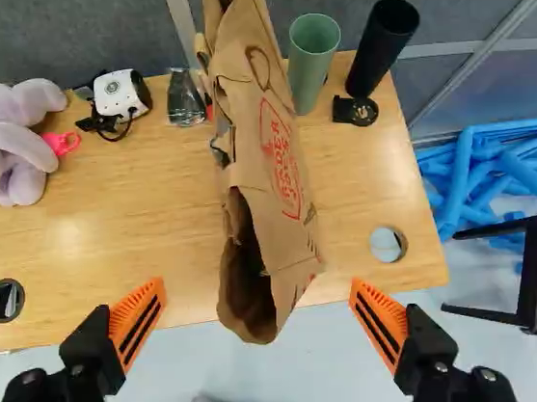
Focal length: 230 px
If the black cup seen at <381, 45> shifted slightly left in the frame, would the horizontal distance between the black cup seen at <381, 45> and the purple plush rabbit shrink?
Yes.

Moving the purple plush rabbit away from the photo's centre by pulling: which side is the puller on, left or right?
Left.

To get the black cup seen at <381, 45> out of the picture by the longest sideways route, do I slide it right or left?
Left.

